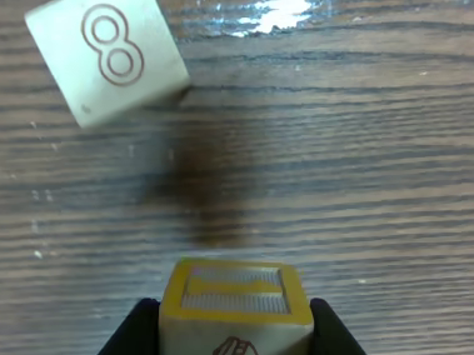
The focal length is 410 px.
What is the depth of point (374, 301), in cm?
14.4
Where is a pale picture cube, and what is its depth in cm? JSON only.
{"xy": [237, 318], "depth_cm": 7.7}
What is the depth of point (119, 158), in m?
0.132
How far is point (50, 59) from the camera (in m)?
0.096
